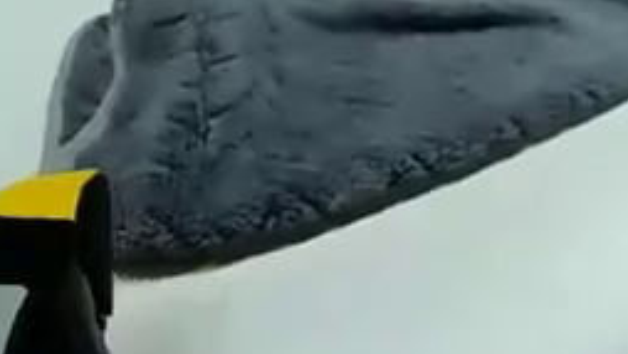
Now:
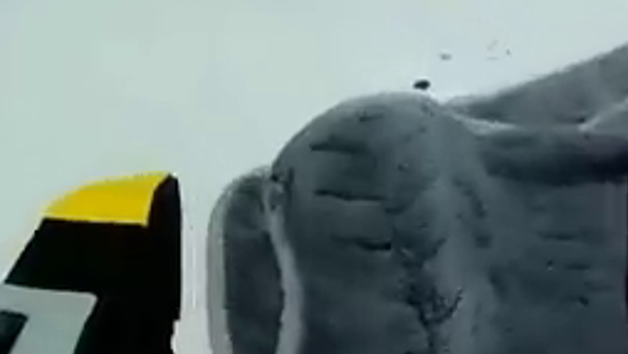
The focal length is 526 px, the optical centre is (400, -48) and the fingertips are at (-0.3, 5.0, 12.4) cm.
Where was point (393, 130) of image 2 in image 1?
out of view
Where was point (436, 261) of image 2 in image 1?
[220, 25]
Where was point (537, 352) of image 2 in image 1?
[303, 134]
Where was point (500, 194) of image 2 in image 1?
[295, 27]
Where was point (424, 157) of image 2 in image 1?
out of view
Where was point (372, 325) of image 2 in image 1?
[166, 72]
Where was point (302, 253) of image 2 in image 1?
[130, 45]
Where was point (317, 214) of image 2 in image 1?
[145, 4]
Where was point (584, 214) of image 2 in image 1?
[364, 50]
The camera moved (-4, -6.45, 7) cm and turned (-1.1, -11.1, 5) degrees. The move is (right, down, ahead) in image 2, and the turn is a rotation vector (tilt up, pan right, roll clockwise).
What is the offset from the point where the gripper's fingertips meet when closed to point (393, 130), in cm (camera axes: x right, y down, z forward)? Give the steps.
Same point in image 1: out of view, so can't triangulate
Depth: about 18.2 cm
Right of the camera: about -0.3 cm
Down from the camera: about 6.4 cm
From the fingertips = (right, down, depth) - fingertips = (-0.3, 6.4, 18.2) - (-0.3, 5.0, 12.4) = (0.0, 1.4, 5.8) cm
Would closing now pinch that exact spot? no
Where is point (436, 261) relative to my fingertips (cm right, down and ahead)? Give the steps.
Same point in image 1: (220, 25)
Lens distortion: too large to triangulate
Depth: about 14.0 cm
Right of the camera: about 1.1 cm
Down from the camera: about 9.4 cm
From the fingertips = (right, down, depth) - fingertips = (1.1, 9.4, 14.0) - (-0.3, 5.0, 12.4) = (1.4, 4.4, 1.6) cm
Would closing now pinch that exact spot? no
